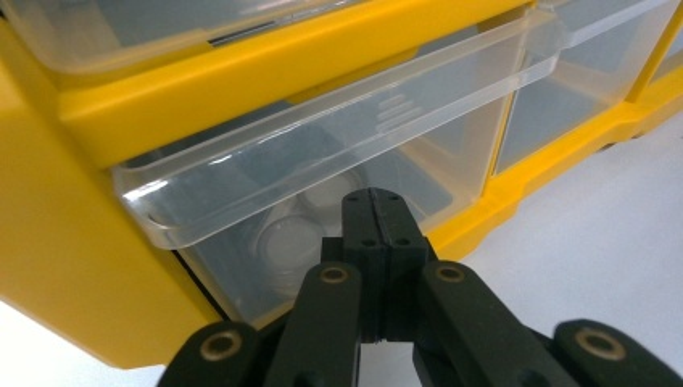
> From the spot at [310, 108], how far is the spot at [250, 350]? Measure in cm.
5.0
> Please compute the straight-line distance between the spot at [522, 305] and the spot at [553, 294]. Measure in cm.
1.5
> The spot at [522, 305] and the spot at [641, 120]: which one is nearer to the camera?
spot at [522, 305]
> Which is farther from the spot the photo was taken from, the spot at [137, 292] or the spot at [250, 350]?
spot at [137, 292]
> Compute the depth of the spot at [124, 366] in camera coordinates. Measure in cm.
8.6
